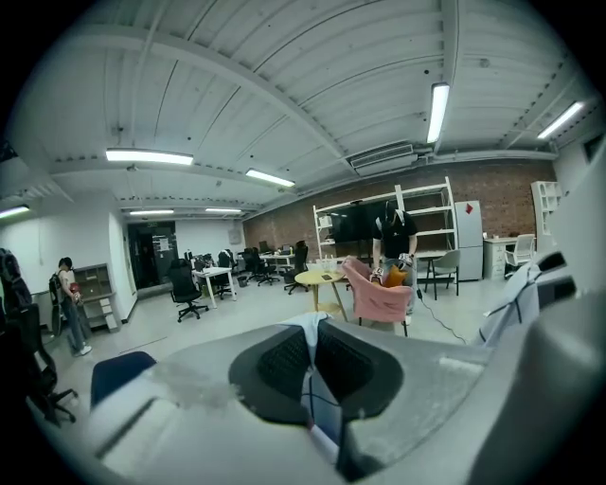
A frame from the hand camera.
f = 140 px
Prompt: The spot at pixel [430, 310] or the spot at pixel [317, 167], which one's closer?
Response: the spot at pixel [430, 310]

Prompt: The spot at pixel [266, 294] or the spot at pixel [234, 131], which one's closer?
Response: the spot at pixel [234, 131]

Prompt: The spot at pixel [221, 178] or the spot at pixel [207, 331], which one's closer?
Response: the spot at pixel [207, 331]

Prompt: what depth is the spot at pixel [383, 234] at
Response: 1.56 meters

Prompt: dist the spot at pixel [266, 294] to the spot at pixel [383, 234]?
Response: 2.75 meters

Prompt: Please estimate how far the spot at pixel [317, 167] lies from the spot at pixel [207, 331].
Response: 3.79 meters

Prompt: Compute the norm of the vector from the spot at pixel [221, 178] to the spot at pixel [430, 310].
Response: 4.36 meters

